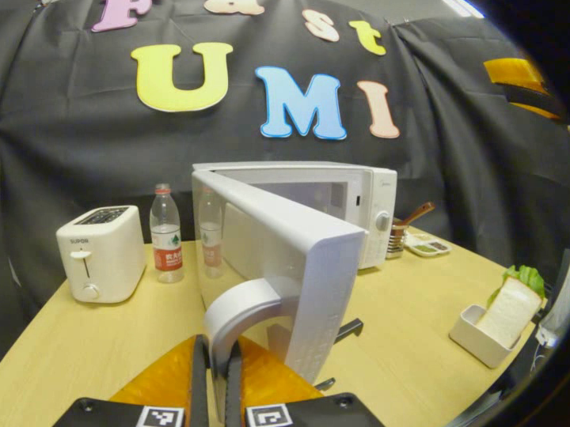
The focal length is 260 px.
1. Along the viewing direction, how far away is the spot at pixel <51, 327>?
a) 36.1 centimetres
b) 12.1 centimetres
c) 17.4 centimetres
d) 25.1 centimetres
d
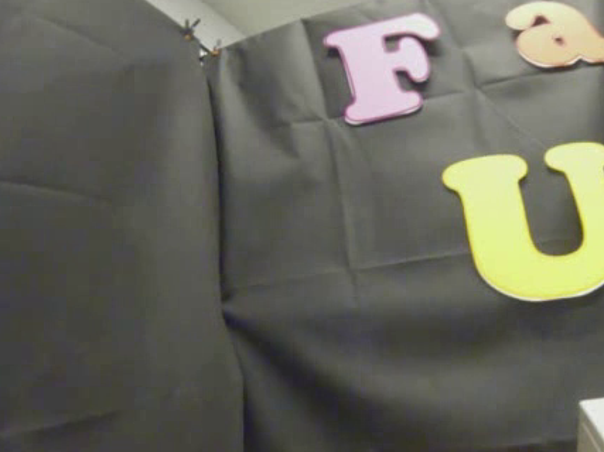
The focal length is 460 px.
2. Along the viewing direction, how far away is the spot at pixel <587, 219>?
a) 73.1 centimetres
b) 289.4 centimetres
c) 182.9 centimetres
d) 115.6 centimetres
a
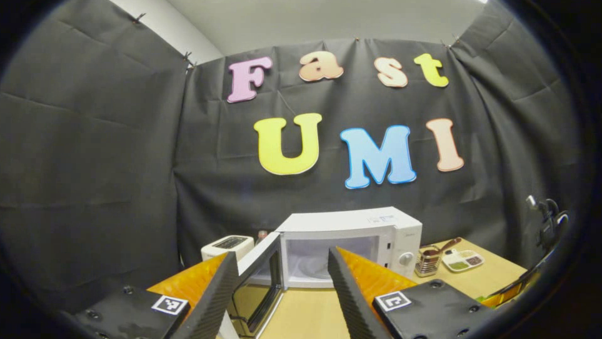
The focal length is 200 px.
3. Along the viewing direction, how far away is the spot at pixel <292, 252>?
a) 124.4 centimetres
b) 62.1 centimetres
b
